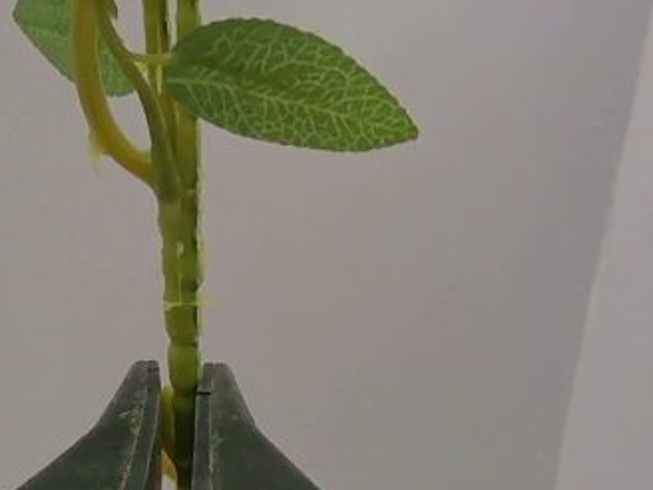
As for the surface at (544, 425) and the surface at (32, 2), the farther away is the surface at (544, 425).
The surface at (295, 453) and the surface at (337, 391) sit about 5 cm from each other.
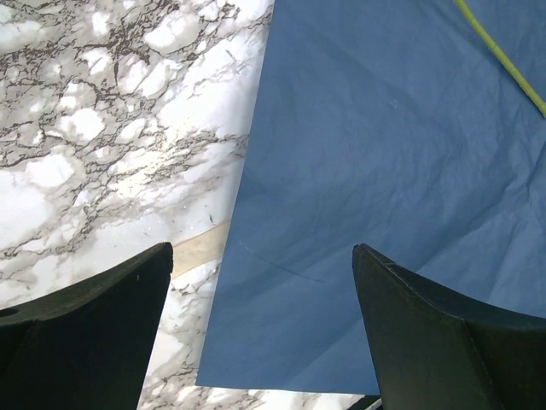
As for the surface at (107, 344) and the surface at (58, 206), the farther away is the surface at (58, 206).
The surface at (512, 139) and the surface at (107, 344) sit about 34 cm from each other.
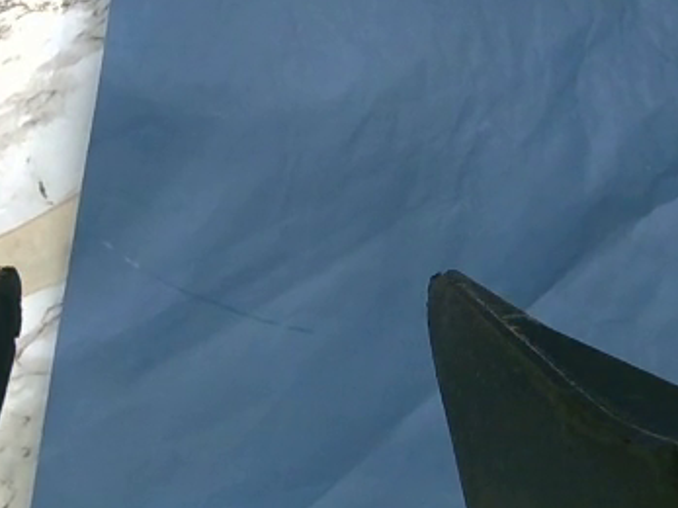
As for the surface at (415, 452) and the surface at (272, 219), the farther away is the surface at (415, 452).
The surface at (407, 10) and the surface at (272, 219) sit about 9 cm from each other.
